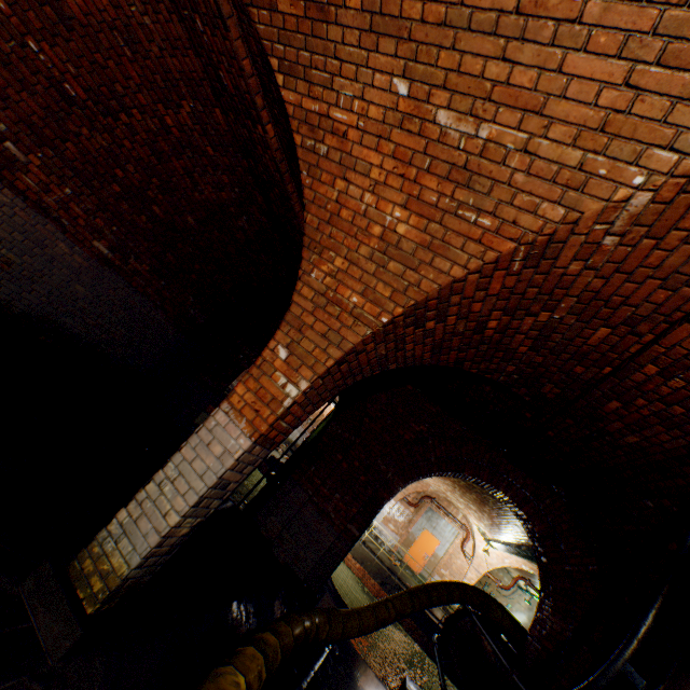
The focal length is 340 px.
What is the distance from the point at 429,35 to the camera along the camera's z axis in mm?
2051

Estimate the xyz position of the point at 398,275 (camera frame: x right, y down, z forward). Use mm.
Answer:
(417, -543, 2693)

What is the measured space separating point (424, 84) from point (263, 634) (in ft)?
17.4

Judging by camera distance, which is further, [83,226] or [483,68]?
[83,226]

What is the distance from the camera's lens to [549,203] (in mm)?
2027

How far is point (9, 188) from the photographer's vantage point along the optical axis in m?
4.57

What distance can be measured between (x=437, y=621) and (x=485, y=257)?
64.1ft

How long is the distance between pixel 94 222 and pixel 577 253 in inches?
257

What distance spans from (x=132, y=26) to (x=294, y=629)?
7.37m

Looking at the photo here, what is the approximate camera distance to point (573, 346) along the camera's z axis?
3.12m

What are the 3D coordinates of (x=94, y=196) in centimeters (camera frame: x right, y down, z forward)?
(-383, -226, 527)

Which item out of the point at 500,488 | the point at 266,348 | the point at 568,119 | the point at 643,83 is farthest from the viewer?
the point at 500,488

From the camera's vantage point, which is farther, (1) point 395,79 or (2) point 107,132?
(2) point 107,132

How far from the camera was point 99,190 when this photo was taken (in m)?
5.25

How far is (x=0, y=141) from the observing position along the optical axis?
168 inches

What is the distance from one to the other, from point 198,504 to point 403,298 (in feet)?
7.44

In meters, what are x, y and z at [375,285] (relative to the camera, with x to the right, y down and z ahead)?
(0.25, -0.48, 2.79)

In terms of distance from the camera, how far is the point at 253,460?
117 inches

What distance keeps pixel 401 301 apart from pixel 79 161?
5.24 meters

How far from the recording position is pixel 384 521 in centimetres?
1997

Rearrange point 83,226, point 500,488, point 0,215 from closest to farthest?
point 0,215, point 83,226, point 500,488

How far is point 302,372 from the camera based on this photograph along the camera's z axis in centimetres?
290

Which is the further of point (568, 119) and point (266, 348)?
point (266, 348)
